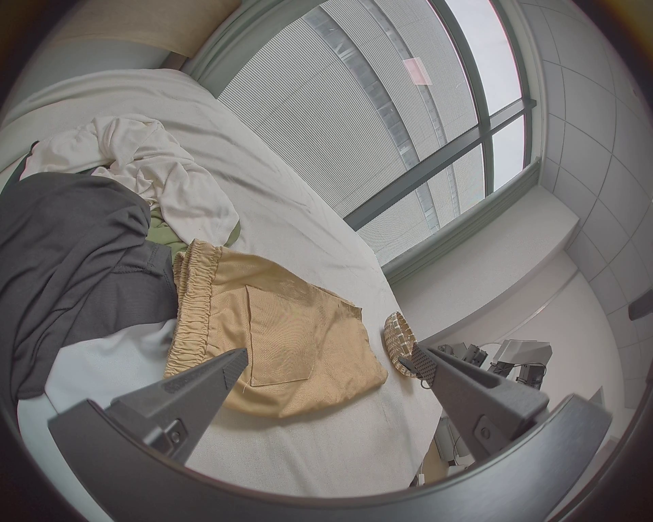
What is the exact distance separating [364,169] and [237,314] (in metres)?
1.375

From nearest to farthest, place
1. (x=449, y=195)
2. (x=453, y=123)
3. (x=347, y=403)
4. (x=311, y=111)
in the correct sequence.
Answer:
1. (x=347, y=403)
2. (x=311, y=111)
3. (x=453, y=123)
4. (x=449, y=195)

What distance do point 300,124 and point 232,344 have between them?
1.208 metres

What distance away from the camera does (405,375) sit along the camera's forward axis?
1.810 ft

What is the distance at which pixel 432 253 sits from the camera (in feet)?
5.939

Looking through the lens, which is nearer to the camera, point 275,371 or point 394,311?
point 275,371

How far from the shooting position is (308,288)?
33.9cm

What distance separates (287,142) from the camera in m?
0.981

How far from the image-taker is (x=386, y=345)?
56.2cm

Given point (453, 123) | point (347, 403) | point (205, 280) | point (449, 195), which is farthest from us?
point (449, 195)

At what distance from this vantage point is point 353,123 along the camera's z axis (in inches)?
38.28

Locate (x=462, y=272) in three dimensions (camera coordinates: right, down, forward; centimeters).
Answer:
(157.2, 12.2, 170.9)

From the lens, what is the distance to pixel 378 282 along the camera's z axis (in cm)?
107.1

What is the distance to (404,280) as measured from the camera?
6.772 feet

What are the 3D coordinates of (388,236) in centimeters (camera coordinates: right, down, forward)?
(61.8, -25.0, 167.0)

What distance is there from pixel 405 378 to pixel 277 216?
71.2cm

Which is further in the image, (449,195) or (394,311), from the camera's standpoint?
(449,195)

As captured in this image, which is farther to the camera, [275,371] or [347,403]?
[347,403]

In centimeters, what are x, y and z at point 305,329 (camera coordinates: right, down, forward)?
(-3.2, 11.3, 27.8)

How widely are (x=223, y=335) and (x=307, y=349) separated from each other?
0.140 meters

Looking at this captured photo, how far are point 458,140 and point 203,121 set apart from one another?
5.892ft

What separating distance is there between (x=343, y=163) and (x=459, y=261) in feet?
5.632

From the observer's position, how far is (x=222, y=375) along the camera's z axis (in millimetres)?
63
